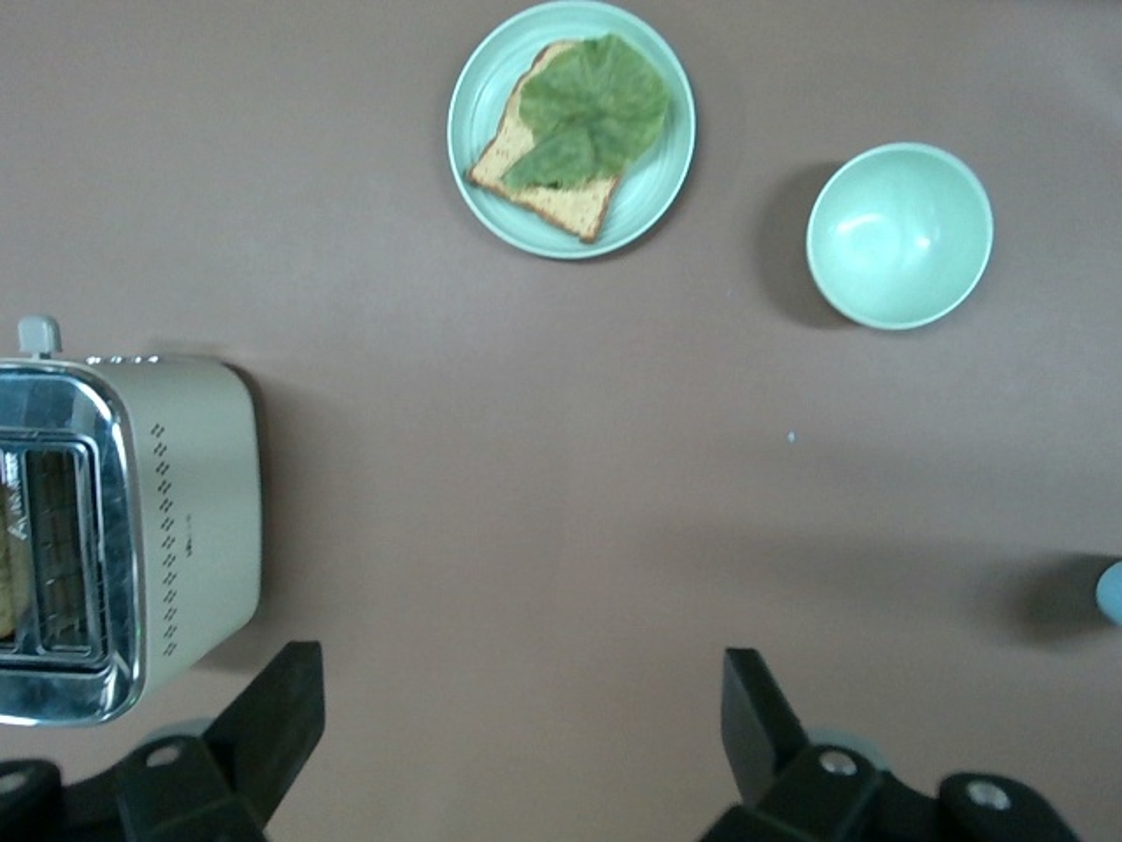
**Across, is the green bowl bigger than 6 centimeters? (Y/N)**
Y

